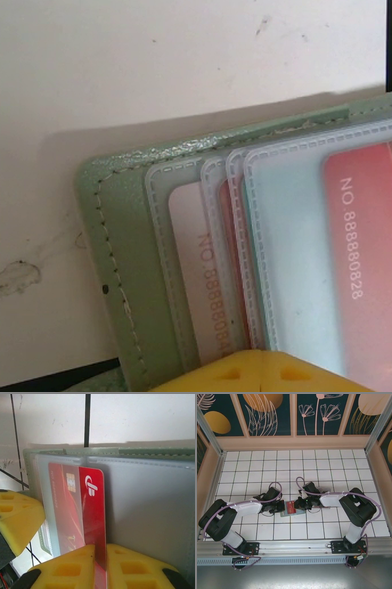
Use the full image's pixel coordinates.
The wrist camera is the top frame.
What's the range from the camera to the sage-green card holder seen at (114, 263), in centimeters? 8.5cm
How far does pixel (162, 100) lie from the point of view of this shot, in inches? 3.3in
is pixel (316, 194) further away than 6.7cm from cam Yes
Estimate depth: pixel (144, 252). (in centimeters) 8.5cm
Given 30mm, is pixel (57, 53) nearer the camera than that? No
